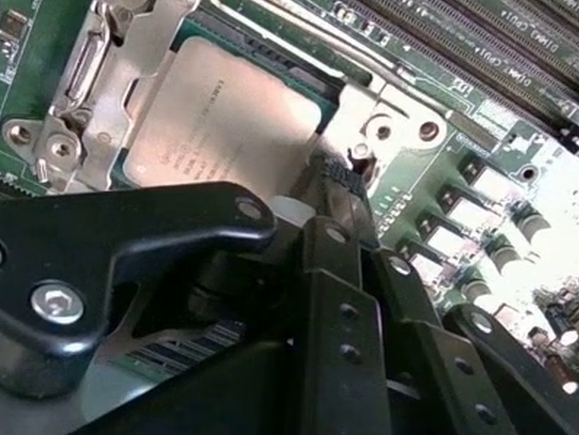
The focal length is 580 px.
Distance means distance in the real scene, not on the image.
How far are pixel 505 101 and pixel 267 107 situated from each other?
0.202ft

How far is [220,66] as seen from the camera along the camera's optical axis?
0.139 m

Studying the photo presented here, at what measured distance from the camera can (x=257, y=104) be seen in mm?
142

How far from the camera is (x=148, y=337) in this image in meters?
0.106

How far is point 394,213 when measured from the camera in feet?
0.544

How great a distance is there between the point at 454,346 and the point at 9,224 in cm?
7.3

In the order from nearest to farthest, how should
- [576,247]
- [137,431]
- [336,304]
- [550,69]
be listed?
1. [137,431]
2. [336,304]
3. [550,69]
4. [576,247]

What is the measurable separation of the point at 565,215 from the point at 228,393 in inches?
5.07

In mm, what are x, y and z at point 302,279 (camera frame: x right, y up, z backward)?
(2, -11, -102)

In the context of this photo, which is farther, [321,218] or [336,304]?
[321,218]

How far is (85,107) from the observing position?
0.478 feet

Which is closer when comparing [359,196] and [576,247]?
[359,196]

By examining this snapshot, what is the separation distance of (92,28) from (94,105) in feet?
0.061

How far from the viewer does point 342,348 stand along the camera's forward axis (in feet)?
0.278

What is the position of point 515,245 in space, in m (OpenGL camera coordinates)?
(0.066, -0.008, -0.170)

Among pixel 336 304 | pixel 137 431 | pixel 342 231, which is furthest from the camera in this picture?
pixel 342 231

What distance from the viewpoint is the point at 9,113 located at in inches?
5.97

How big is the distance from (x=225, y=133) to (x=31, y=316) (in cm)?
8.5

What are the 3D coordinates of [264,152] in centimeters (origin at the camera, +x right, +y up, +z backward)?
(-0.6, 1.7, -14.8)

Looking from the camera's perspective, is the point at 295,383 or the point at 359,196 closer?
the point at 295,383

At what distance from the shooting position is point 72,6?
0.458 feet

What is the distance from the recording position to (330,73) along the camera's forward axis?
0.143 metres

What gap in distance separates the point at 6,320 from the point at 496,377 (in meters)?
0.084
